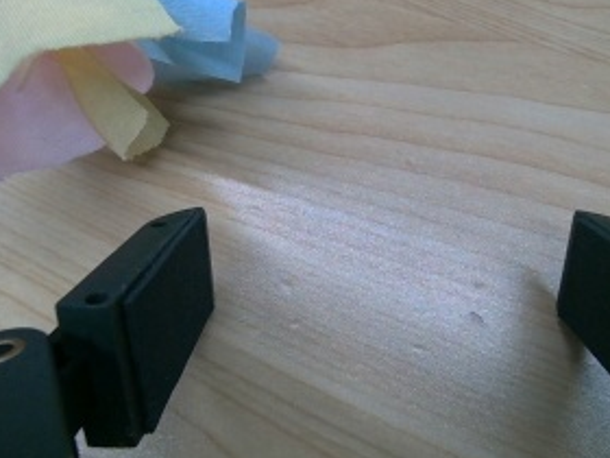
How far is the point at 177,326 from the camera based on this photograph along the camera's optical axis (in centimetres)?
7.3

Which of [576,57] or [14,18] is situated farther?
[576,57]

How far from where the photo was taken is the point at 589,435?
0.085m

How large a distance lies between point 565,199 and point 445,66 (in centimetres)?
5.0

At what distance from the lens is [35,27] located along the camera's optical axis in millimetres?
79

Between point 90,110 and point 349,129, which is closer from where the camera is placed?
point 90,110

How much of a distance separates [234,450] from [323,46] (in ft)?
0.350

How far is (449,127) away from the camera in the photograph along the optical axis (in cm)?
12.0

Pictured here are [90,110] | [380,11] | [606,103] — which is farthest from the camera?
[380,11]

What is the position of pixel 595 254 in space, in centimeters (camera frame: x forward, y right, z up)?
(7.6, 4.9, -0.4)

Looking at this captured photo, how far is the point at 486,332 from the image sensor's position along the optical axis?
0.096m

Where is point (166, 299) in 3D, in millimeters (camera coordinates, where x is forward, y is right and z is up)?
(70, -20, -10)

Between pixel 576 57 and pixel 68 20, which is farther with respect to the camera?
pixel 576 57

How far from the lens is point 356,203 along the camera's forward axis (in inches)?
4.42

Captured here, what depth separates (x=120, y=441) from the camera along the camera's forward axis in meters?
0.063

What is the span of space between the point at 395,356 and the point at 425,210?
3.5 centimetres

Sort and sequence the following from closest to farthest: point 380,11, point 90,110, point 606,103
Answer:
point 90,110 < point 606,103 < point 380,11

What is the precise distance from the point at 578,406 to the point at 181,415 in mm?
77

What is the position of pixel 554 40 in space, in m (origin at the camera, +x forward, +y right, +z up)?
(0.132, 0.074, 0.056)

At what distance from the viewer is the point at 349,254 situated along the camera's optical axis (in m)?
0.107

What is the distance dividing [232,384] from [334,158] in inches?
2.28

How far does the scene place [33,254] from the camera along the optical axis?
0.372 feet

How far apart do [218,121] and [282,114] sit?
17 millimetres
